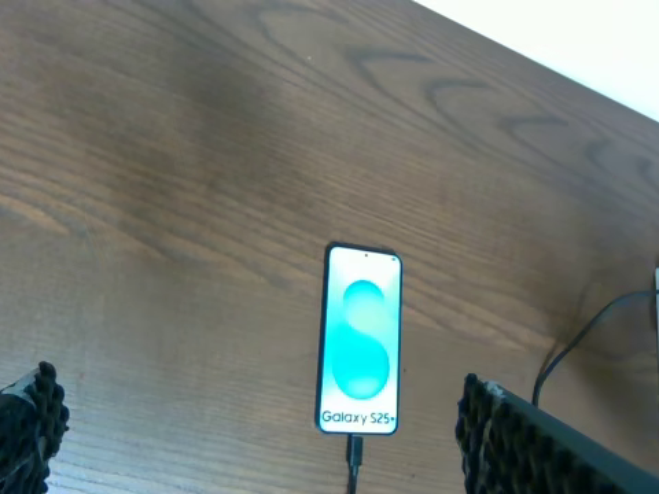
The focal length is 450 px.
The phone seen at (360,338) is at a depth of 0.386 metres.
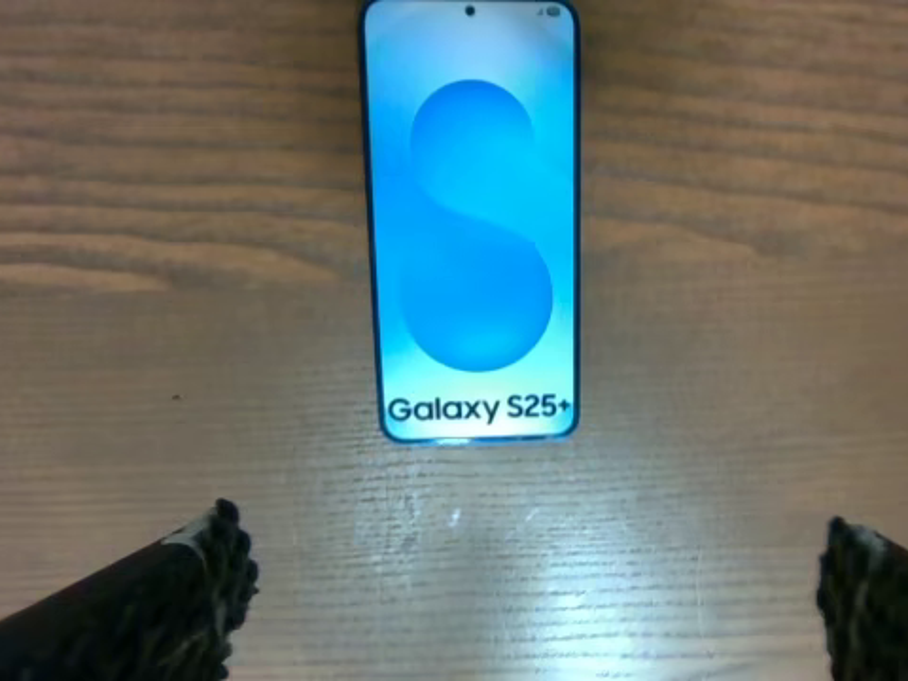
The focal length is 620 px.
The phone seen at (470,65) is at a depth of 0.208 metres.
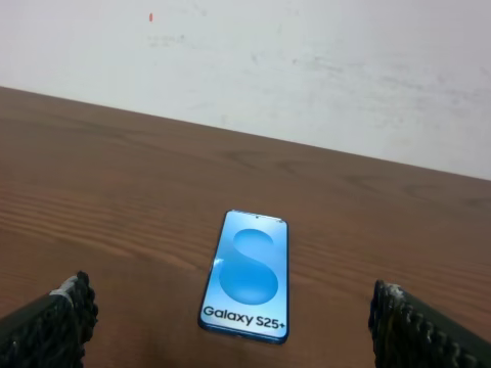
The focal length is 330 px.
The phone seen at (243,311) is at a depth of 0.278 metres.
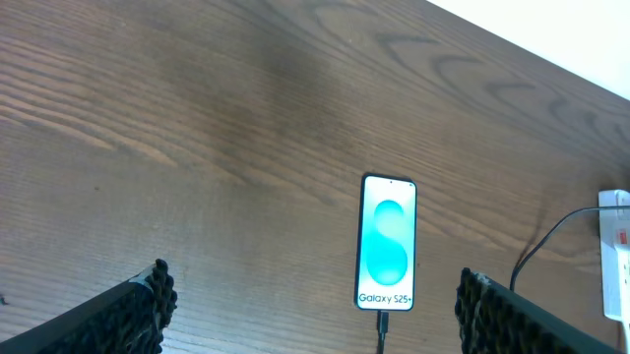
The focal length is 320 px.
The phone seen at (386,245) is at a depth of 0.385 metres.
